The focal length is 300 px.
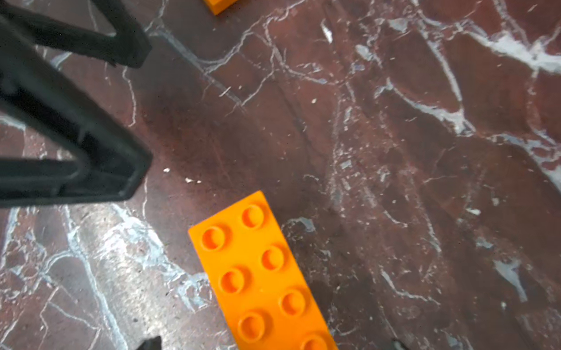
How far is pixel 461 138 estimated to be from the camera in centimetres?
15.6

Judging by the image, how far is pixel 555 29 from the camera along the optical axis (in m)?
0.18

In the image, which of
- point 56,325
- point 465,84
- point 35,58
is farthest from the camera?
point 465,84

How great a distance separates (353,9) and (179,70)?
106 millimetres

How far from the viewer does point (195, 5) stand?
0.599ft

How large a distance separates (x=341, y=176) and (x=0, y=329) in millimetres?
172

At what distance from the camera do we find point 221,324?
12.9cm

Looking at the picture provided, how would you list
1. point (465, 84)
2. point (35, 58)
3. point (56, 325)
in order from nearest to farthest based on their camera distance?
point (35, 58), point (56, 325), point (465, 84)

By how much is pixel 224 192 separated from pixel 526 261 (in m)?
0.14

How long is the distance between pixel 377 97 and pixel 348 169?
0.04 metres

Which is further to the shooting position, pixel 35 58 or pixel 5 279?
pixel 5 279

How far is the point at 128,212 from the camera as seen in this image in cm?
14.2

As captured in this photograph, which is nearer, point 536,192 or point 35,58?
point 35,58

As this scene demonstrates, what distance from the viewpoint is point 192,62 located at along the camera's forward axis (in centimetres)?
17.5

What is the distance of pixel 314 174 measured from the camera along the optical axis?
0.16 m

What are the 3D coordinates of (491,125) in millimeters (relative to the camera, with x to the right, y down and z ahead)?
(109, -24, 160)

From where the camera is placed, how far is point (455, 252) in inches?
5.19

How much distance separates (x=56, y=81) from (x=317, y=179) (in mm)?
114

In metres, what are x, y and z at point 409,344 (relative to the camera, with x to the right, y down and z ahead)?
(0.056, 0.070, 0.131)

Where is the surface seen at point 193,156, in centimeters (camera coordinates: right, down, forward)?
(-4.9, -1.0, 16.6)

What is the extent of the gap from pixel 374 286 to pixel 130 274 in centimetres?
11.1

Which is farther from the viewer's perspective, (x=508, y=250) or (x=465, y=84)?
(x=465, y=84)

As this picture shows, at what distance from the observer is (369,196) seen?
14.9 centimetres
